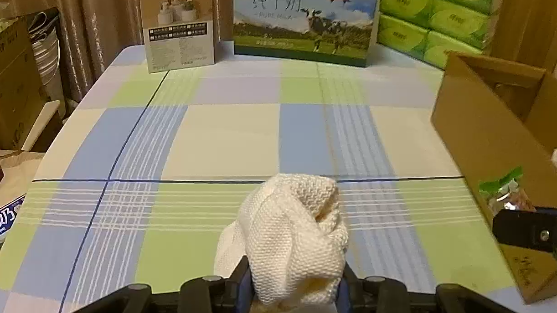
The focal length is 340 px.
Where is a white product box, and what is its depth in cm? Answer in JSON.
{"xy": [178, 17], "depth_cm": 54.3}
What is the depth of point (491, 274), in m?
0.323
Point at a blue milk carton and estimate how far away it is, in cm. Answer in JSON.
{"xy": [307, 14], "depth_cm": 60.1}
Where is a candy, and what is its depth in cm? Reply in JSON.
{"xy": [503, 194], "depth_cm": 17.0}
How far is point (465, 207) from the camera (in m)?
0.398
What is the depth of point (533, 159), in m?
0.284
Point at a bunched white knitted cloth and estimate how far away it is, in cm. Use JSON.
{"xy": [293, 238], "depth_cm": 13.3}
